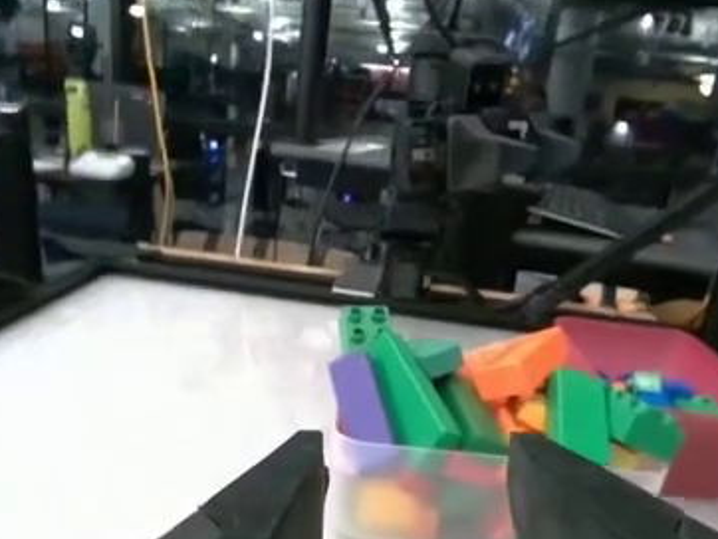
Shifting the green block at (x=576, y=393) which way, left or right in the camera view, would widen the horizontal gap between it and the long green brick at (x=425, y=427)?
Right
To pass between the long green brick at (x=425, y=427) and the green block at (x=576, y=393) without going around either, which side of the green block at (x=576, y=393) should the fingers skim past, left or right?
Left
